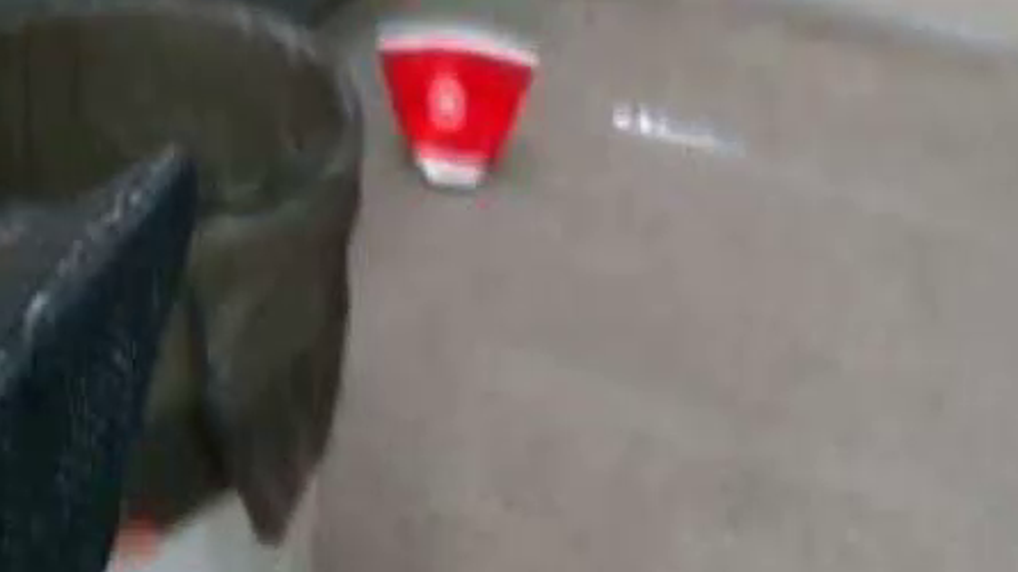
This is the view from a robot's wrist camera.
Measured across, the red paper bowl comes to 12.1 centimetres.
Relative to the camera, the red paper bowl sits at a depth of 106.9 centimetres.
